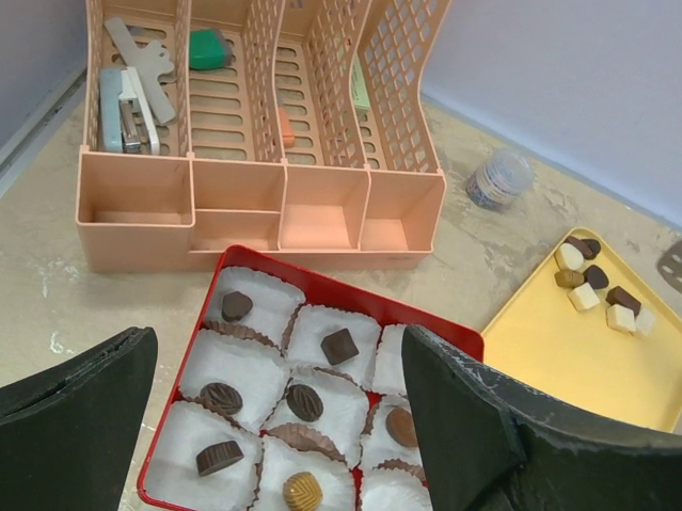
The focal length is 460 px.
How broad is the small round container?
[1] 5.7 inches
[2] 3.0 inches
=> 2
Of the two, the small round container and the red box, which one is farther back?
[1] the small round container
[2] the red box
=> 1
Of the two, the chocolate located at <220, 454> and the yellow tray, which is closest to the camera?
[1] the yellow tray
[2] the chocolate
=> 2
